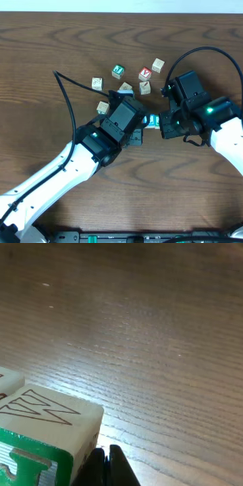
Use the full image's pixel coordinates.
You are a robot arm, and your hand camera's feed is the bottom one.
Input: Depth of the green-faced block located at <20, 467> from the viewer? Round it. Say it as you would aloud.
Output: eight centimetres
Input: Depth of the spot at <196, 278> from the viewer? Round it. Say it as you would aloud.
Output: twenty-one centimetres
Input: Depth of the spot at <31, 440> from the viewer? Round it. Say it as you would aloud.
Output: eight centimetres
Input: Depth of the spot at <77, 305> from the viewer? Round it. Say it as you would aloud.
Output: twenty-two centimetres
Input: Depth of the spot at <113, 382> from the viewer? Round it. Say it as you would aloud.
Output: twenty-two centimetres
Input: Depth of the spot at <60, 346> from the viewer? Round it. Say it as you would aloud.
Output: twenty-two centimetres
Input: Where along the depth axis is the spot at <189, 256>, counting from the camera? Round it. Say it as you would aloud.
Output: twenty-one centimetres
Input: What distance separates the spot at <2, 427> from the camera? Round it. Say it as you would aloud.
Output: eight centimetres
